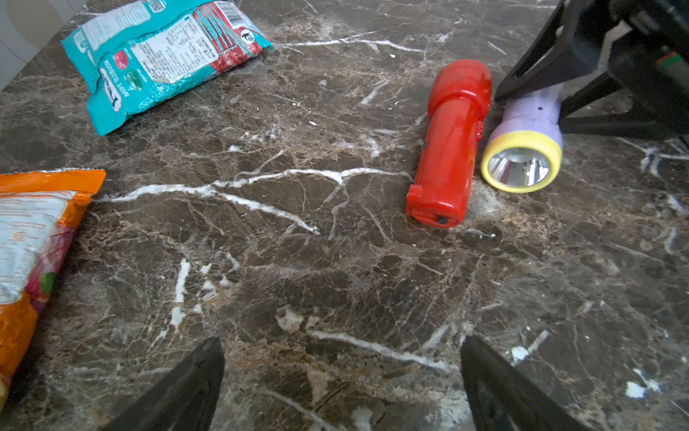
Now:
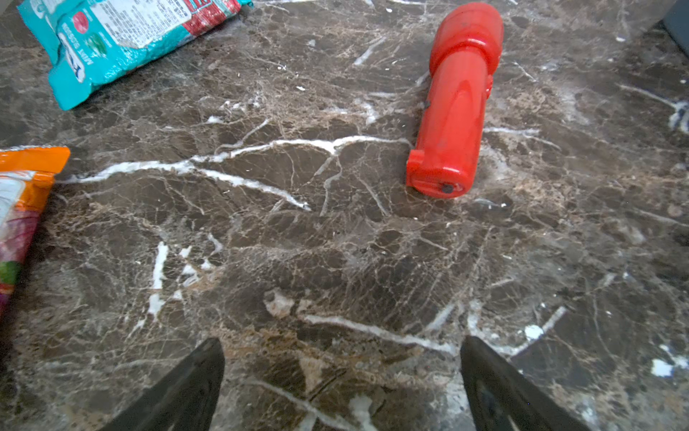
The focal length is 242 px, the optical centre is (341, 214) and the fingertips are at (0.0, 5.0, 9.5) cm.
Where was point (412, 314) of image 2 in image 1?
[410, 333]
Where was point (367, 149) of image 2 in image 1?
[371, 180]
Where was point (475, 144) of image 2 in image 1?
[467, 182]
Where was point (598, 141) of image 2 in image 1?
[578, 180]
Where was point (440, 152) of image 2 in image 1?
[436, 188]
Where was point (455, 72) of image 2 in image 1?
[450, 118]
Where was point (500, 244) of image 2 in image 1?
[490, 271]
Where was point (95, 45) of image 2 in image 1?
[133, 79]
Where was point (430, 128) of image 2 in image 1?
[427, 165]
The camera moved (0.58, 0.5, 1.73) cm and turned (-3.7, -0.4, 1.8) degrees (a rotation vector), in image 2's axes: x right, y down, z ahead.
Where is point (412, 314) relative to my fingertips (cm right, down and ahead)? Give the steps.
In image 1: (410, 333)
Lens distortion: small
With the camera's turn undone = (410, 333) rotated by (3.7, 0.4, -1.8) degrees = (413, 312)
Parallax in y = 312 − 314 = -2 px, too small to triangulate
Depth ≈ 13.3 cm
Right of the camera ≈ 3.9 cm
Down from the camera ≈ 5.1 cm
Offset = (right, down, depth) − fingertips = (3.9, 5.1, 13.3) − (0.0, 5.0, 9.5) = (3.9, 0.1, 3.8) cm
If I closed now, would that point be between the fingertips? no
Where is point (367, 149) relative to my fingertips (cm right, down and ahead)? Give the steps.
In image 1: (371, 180)
Lens distortion: small, but non-square pixels can throw off triangulation
Depth ≈ 17.1 cm
Right of the camera ≈ 1.9 cm
Down from the camera ≈ -4.3 cm
Offset = (right, down, depth) − fingertips = (1.9, -4.3, 17.1) − (0.0, 5.0, 9.5) = (1.9, -9.3, 7.6) cm
If I closed now, would that point be between the fingertips? no
